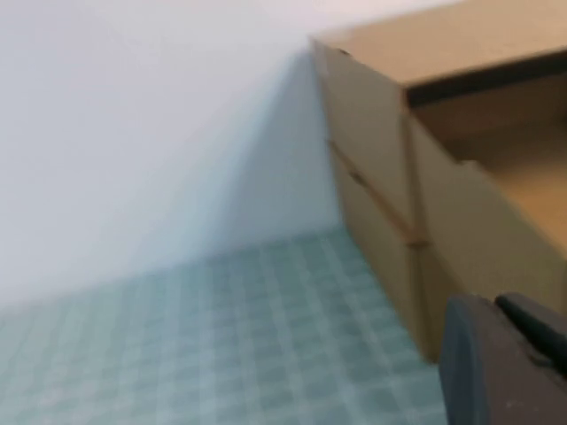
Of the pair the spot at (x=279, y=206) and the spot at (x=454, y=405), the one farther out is the spot at (x=279, y=206).
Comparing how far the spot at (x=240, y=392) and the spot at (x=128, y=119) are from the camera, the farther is the spot at (x=128, y=119).
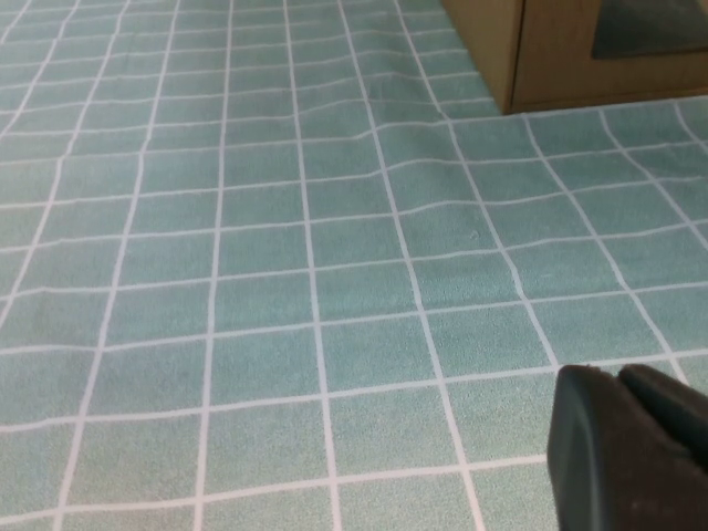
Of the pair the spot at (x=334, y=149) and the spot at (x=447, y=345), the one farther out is the spot at (x=334, y=149).
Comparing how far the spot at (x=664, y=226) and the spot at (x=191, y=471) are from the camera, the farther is the spot at (x=664, y=226).
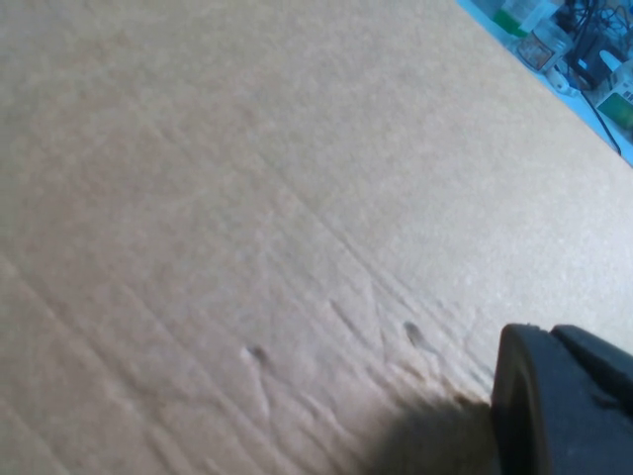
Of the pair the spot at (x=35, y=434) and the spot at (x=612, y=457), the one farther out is the spot at (x=35, y=434).
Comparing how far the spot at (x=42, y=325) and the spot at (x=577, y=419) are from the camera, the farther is the spot at (x=42, y=325).
